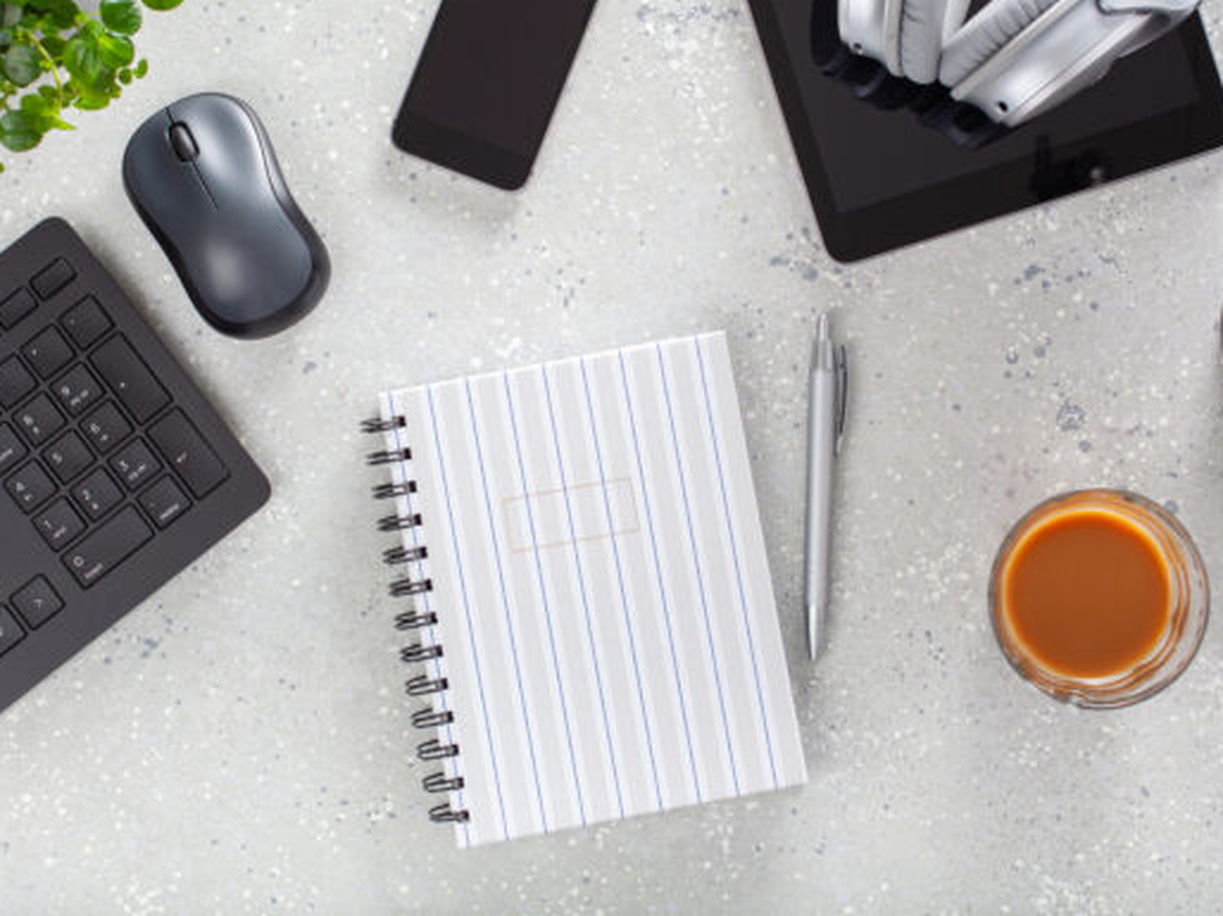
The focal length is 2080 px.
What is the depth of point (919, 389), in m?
0.878
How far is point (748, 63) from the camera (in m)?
0.875
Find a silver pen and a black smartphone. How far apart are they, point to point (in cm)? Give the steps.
Silver pen: at (822, 472), depth ≈ 86.4 cm
Black smartphone: at (510, 24), depth ≈ 87.1 cm
Difference in the image plane ≈ 22.8 cm
Depth difference = 87.1 - 86.4 = 0.7 cm
Total distance = sqrt(difference in the image plane^2 + depth difference^2) = sqrt(22.8^2 + 0.7^2) = 22.8 cm
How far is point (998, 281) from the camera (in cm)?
87.6
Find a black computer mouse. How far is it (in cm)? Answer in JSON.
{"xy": [224, 215], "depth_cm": 84.1}
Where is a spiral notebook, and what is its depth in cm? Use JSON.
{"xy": [584, 591], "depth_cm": 86.3}
